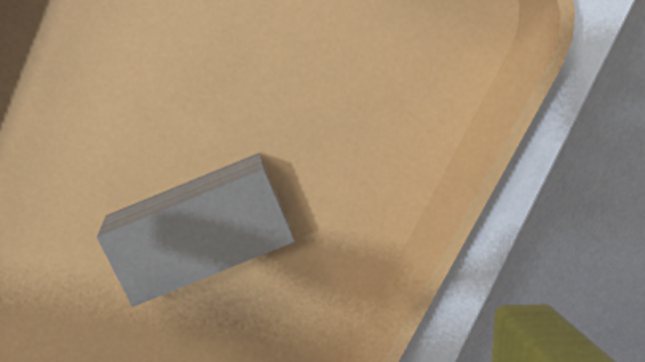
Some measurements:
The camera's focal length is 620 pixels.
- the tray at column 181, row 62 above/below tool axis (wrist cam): Up by 33 millimetres
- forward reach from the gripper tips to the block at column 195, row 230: 86 millimetres
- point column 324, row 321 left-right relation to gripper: Right
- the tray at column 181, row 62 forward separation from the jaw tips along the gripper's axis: 99 millimetres
